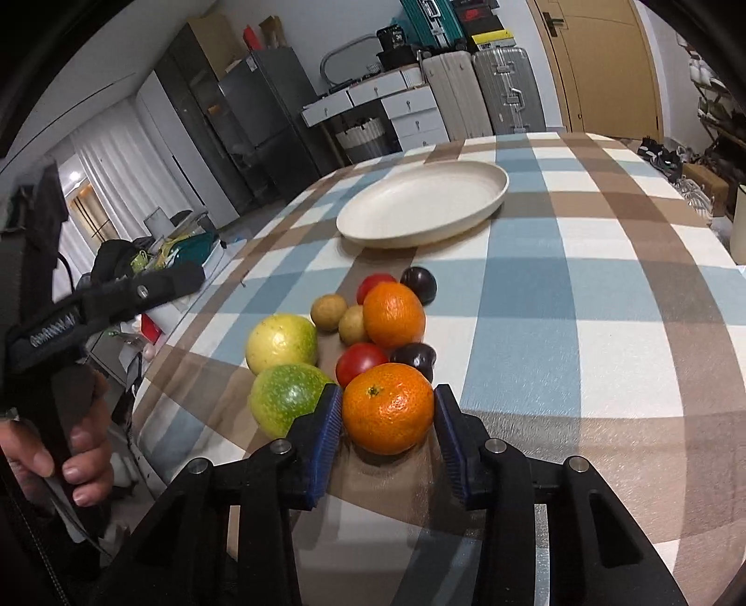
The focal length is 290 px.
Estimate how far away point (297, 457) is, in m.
0.074
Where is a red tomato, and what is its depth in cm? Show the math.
Pixel: (361, 356)
Edge pixels: (336, 374), (379, 347)
Span in pixels = sqrt((379 - 336)^2 + (374 - 347)^2) = 51 px
True span ≈ 2.9 cm
Depth = focal length * true span / span in pixels = 290 * 2.9 / 51 = 16.5 cm
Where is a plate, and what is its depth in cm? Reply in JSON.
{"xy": [428, 203], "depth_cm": 31.3}
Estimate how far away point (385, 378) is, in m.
0.115
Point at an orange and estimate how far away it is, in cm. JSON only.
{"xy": [387, 402], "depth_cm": 10.7}
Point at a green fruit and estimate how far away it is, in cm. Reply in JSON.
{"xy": [283, 337], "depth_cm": 16.8}
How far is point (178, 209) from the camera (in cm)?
260.2
